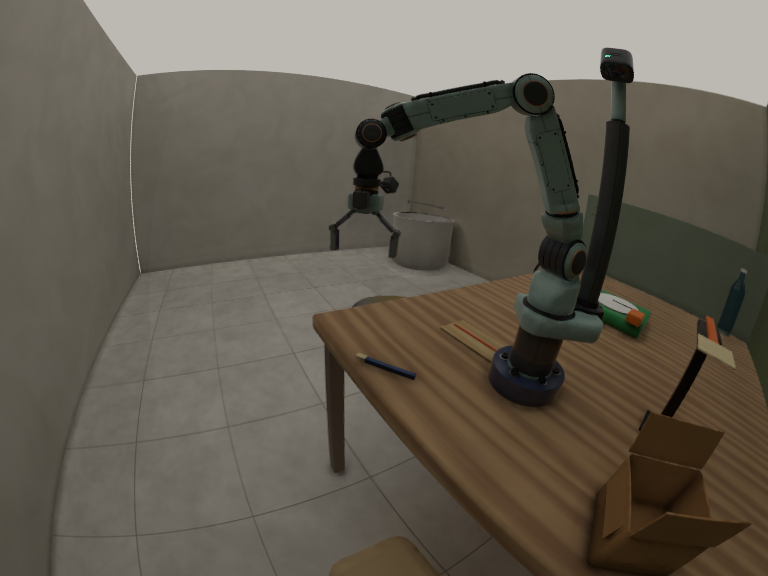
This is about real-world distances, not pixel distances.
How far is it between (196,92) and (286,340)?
3.021 m

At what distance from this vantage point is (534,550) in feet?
0.804

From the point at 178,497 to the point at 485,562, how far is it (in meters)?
1.169

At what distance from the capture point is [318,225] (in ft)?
12.833

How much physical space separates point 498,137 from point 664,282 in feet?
8.133

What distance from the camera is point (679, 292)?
1.117 meters

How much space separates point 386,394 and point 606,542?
1.486ft

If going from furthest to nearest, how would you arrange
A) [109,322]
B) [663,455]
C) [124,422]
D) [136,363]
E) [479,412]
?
[109,322] > [136,363] > [124,422] > [479,412] > [663,455]

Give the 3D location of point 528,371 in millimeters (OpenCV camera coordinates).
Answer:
(287, 166, 532)

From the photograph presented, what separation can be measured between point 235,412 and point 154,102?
340.4 centimetres

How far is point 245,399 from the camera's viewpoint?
138.2 centimetres

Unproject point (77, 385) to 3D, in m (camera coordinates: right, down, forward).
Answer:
(-1.780, 0.566, 1.012)

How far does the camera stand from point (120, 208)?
6.944ft

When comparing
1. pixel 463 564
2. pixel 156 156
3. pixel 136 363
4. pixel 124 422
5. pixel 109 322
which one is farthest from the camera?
pixel 156 156

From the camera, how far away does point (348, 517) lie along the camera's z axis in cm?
86.7

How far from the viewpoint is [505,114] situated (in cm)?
281.2

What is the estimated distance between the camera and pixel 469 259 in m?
3.707

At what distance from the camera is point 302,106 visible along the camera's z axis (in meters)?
3.172

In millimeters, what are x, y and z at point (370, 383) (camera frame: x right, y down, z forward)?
(-27, 190, 574)

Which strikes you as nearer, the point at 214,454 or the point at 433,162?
the point at 214,454

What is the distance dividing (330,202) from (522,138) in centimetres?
254.5

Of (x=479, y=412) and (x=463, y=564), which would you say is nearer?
(x=479, y=412)

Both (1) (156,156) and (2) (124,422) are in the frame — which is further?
(1) (156,156)
